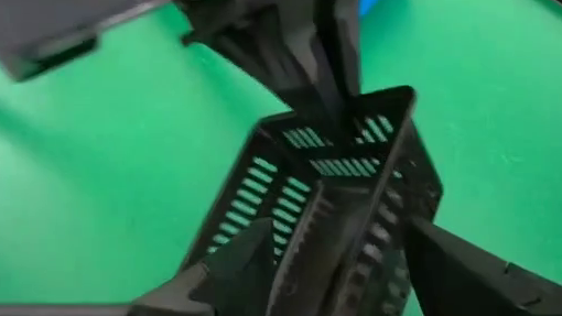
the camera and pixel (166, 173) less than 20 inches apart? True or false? True.
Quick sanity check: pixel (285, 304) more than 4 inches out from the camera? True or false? True.
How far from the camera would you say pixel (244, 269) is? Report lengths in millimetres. I'd estimate 72 millimetres.
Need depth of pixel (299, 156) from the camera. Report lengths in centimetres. Depth: 20.8 centimetres.
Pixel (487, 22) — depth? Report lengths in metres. Approximately 0.381 metres.
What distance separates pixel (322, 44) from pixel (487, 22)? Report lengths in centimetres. Roughly 32.8 centimetres.
